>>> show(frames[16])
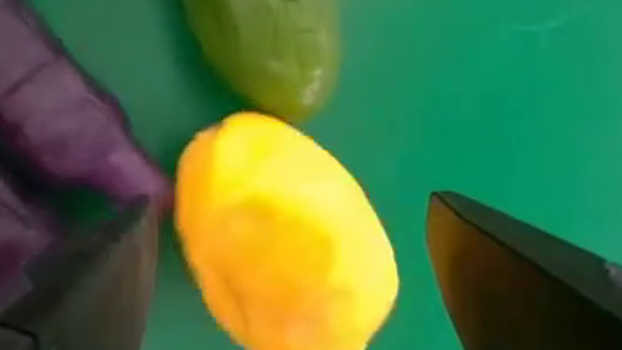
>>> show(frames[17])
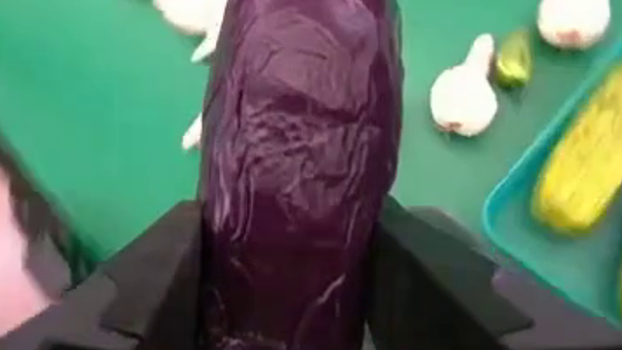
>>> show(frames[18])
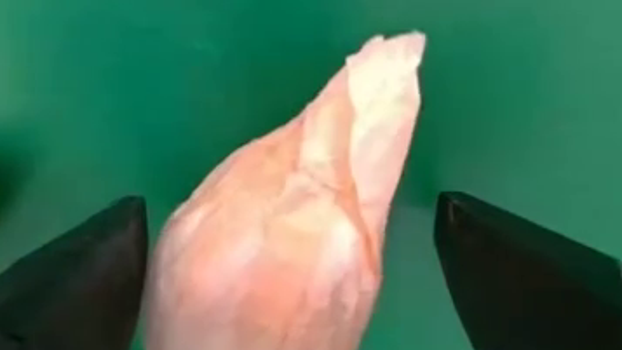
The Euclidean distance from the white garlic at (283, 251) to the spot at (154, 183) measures 4 centimetres.
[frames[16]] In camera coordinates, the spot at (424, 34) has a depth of 19 centimetres.
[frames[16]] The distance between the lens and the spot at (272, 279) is 13 centimetres.
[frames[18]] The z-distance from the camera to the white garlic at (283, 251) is 9 centimetres.
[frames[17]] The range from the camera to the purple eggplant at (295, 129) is 9 centimetres.
